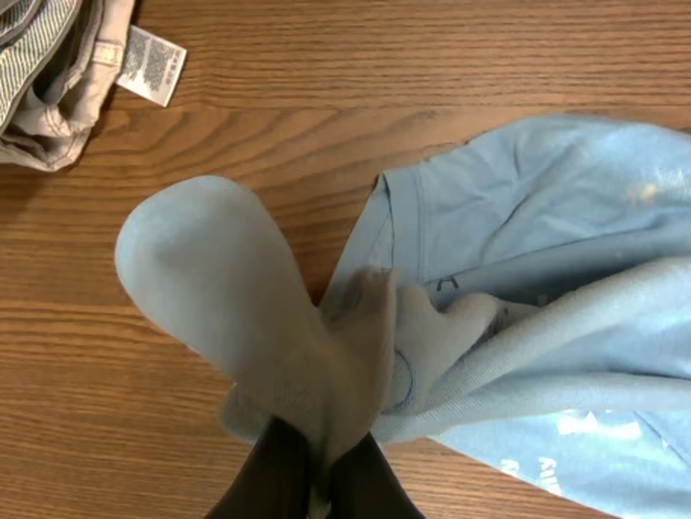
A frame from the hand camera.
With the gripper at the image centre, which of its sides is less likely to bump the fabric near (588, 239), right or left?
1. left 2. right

1. left

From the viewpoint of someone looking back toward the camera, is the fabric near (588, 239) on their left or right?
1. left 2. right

1. left

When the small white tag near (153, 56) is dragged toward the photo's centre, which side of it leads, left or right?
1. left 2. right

2. right

